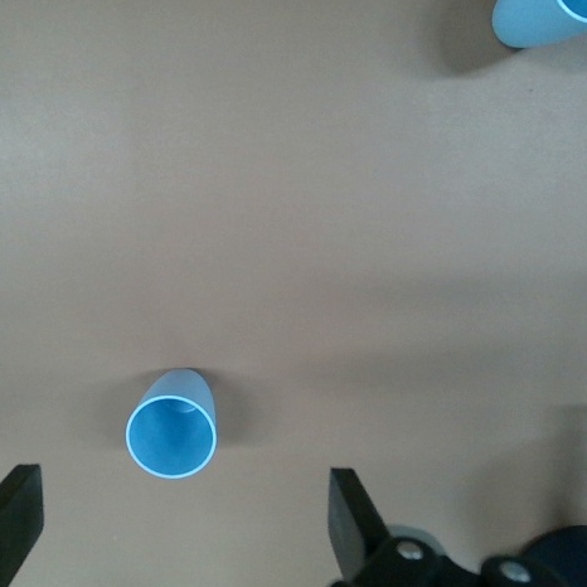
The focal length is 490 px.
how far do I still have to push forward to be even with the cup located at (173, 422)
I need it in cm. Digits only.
33.0
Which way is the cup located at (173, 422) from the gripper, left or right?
left
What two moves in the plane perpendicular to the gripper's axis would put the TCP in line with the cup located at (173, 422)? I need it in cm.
left by 3.7; down by 10.4
